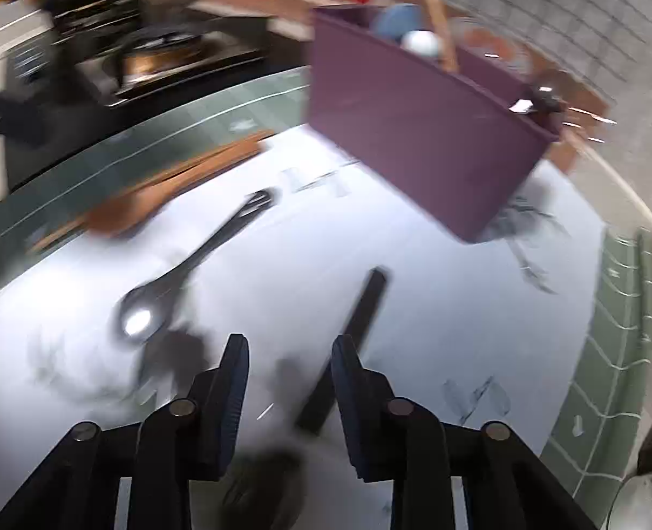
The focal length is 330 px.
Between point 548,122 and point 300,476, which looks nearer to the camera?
point 300,476

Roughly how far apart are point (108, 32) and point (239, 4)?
1.081 ft

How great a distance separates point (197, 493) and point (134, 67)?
0.399 meters

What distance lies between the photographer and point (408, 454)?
0.063m

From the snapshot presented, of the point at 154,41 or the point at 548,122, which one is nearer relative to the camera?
the point at 548,122

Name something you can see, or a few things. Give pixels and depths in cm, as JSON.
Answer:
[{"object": "mat", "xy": [454, 303], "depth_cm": 19.5}]

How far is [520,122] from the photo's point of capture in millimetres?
144

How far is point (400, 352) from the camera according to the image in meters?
0.171

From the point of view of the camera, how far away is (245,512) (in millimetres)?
112

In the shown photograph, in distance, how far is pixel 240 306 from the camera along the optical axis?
0.169 metres

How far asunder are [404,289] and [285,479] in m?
0.124

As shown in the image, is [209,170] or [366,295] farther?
[209,170]

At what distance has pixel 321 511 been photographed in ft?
0.387

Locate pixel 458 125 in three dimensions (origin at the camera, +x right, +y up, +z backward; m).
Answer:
(0.080, 0.081, -0.173)

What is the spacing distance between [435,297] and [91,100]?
36.8cm

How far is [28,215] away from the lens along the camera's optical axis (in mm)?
167

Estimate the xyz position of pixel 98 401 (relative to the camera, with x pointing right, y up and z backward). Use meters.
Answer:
(-0.108, -0.068, -0.123)

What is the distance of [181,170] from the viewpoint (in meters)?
0.214
